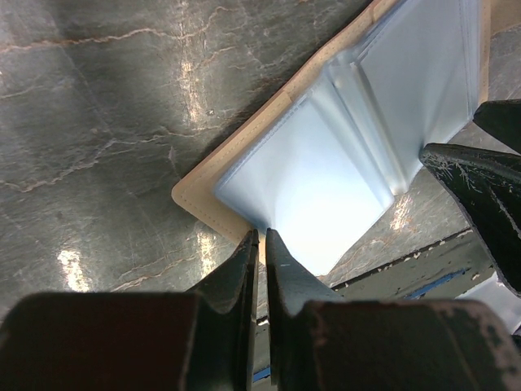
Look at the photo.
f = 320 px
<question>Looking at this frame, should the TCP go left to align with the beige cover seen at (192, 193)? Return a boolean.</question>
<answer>true</answer>
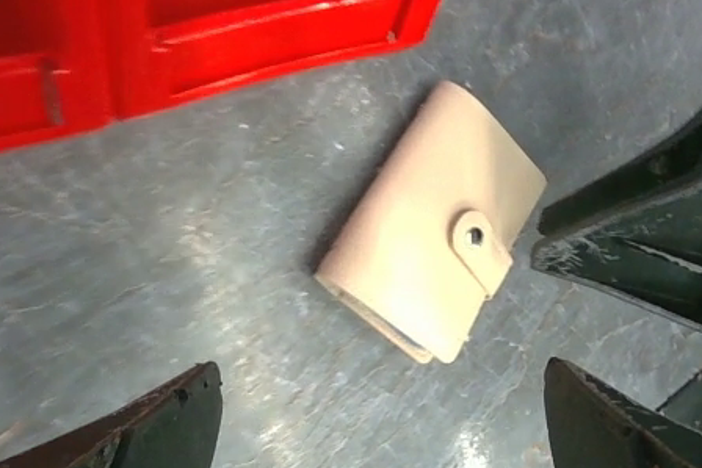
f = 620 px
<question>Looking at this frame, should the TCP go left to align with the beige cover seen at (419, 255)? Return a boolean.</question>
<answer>false</answer>
